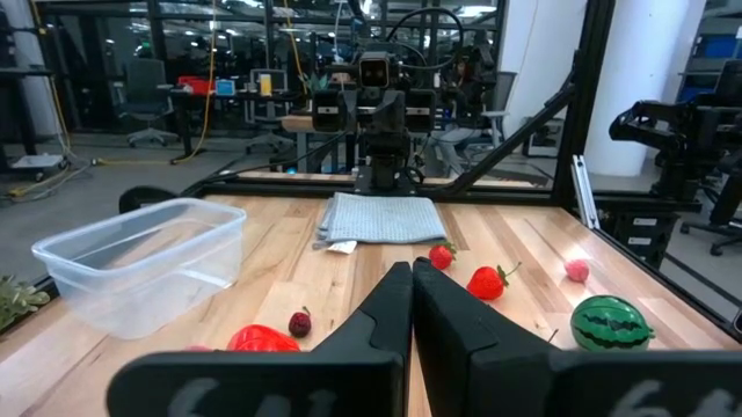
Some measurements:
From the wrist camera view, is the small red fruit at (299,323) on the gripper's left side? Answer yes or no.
Yes.
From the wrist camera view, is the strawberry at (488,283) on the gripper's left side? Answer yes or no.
No.
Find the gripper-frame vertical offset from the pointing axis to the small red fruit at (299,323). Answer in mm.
You'd move 174 mm down.
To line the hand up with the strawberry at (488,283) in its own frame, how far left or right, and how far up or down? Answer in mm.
The gripper should go 120 mm right and 168 mm down.
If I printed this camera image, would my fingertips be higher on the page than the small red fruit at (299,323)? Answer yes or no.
Yes.
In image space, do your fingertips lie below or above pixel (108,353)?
The fingertips appear above pixel (108,353) in the photo.
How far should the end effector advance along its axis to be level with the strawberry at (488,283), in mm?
The strawberry at (488,283) is 283 mm ahead.
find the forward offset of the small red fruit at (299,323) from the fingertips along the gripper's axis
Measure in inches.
8.5 in ahead.
